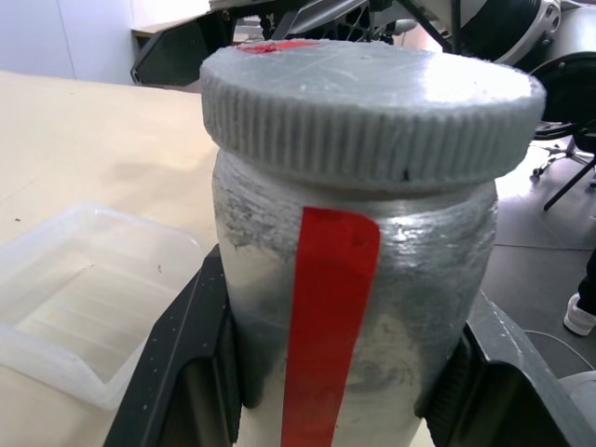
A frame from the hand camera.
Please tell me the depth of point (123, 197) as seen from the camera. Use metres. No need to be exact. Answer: 0.39 m
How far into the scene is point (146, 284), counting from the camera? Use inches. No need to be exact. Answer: 11 in
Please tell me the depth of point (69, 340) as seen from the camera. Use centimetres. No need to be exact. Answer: 23 cm
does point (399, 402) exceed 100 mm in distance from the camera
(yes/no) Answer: No
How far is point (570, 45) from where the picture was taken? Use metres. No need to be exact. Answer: 0.25 m
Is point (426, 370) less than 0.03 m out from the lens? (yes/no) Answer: No
